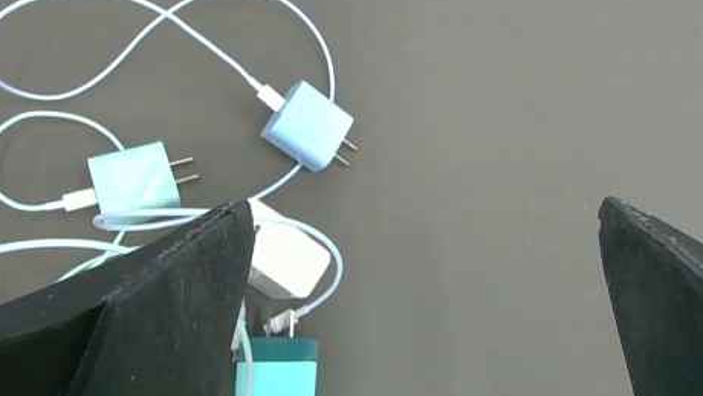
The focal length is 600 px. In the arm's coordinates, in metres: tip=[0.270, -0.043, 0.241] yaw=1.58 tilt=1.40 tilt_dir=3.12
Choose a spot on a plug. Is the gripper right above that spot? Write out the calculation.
Plug: pixel (309, 127)
Going straight down, the gripper lands at: (365, 366)
Gap right in the picture ≈ -0.043 m
Gap up in the picture ≈ 0.131 m
Picture right, in the arm's axes = (cos(yaw), sin(yaw)) = (cos(1.58), sin(1.58)) = (-0.009, 1.000)
Picture up, in the arm's axes = (-sin(yaw), cos(yaw)) = (-1.000, -0.009)
Move = gap right × picture right + gap up × picture up = -0.043 × (-0.009, 1.000) + 0.131 × (-1.000, -0.009) = (-0.131, -0.044) m
Target = tip + move = (0.270, -0.043) + (-0.131, -0.044) = (0.139, -0.087) m
Length of the move = √((-0.131)² + (-0.044)²) = 0.138 m
Lined up (within 0.02 m)? 0.138 ≥ 0.02, so no
